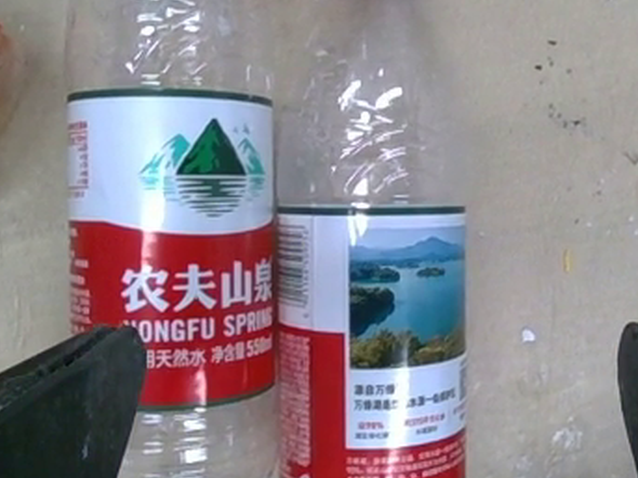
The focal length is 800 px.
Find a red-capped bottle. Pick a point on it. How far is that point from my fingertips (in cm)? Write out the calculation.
Where the fingertips would meet: at (377, 339), depth ≈ 14.8 cm
Red-capped bottle: at (166, 47), depth ≈ 22.5 cm
Ahead = object depth − fingertip depth = 22.5 − 14.8 = 7.7 cm
Right of the fingertips ≈ -6.3 cm
Down from the fingertips ≈ -6.9 cm
Straight-line distance = √(ahead² + right² + down²) = √(7.7² + (-6.3)² + (-6.9)²) = 12.1 cm
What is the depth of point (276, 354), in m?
0.259
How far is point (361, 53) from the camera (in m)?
0.259
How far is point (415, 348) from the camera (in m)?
0.243
